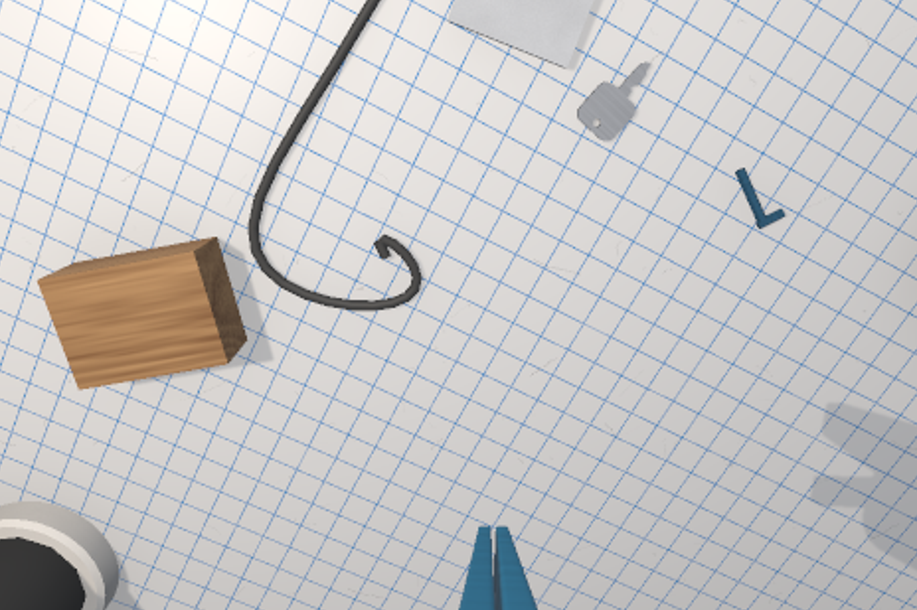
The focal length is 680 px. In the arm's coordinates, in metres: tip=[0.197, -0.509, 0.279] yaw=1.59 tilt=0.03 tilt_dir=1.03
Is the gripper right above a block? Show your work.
Block: at (145, 312)
Spot straight below the gripper: (468, 246)
Error right in the picture ≈ -0.154 m
Error up in the picture ≈ -0.027 m
Picture right, in the arm's axes = (cos(yaw), sin(yaw)) = (cos(1.59), sin(1.59)) = (-0.019, 1.000)
Picture up, in the arm's axes = (-sin(yaw), cos(yaw)) = (-1.000, -0.019)
Move = error right · picture right + error up · picture up = -0.154 · (-0.019, 1.000) + (-0.027) · (-1.000, -0.019) = (0.030, -0.153) m
New position = tip + move = (0.197, -0.509) + (0.030, -0.153) = (0.227, -0.662) m
Distance to move = √(0.030² + (-0.153)²) = 0.156 m
Lined up (within 0.02 m)? 0.156 ≥ 0.02, so no
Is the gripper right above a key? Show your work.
Key: at (611, 105)
Spot straight below the gripper: (468, 246)
Error right in the picture ≈ 0.067 m
Error up in the picture ≈ 0.071 m
Picture right, in the arm's axes = (cos(yaw), sin(yaw)) = (cos(1.59), sin(1.59)) = (-0.019, 1.000)
Picture up, in the arm's axes = (-sin(yaw), cos(yaw)) = (-1.000, -0.019)
Move = error right · picture right + error up · picture up = 0.067 · (-0.019, 1.000) + 0.071 · (-1.000, -0.019) = (-0.072, 0.066) m
New position = tip + move = (0.197, -0.509) + (-0.072, 0.066) = (0.125, -0.443) m
Distance to move = √((-0.072)² + 0.066²) = 0.098 m
Lined up (within 0.02 m)? 0.098 ≥ 0.02, so no
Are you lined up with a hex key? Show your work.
Hex key: at (755, 204)
Spot straight below the gripper: (468, 246)
Error right in the picture ≈ 0.144 m
Error up in the picture ≈ 0.025 m
Picture right, in the arm's axes = (cos(yaw), sin(yaw)) = (cos(1.59), sin(1.59)) = (-0.019, 1.000)
Picture up, in the arm's axes = (-sin(yaw), cos(yaw)) = (-1.000, -0.019)
Move = error right · picture right + error up · picture up = 0.144 · (-0.019, 1.000) + 0.025 · (-1.000, -0.019) = (-0.028, 0.144) m
New position = tip + move = (0.197, -0.509) + (-0.028, 0.144) = (0.169, -0.365) m
Distance to move = √((-0.028)² + 0.144²) = 0.147 m
Lined up (within 0.02 m)? 0.147 ≥ 0.02, so no
